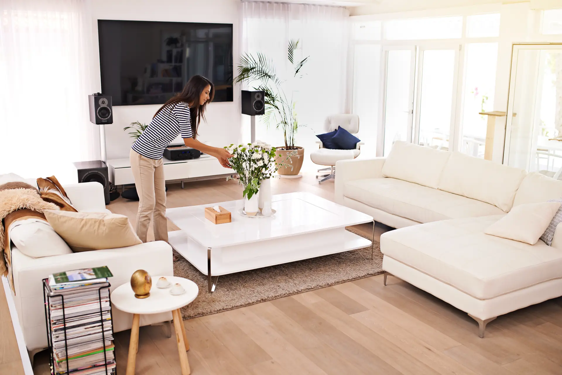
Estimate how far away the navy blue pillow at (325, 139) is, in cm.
733.2
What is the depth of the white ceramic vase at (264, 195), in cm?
436.3
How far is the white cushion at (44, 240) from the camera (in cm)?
285.5
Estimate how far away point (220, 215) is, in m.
4.17
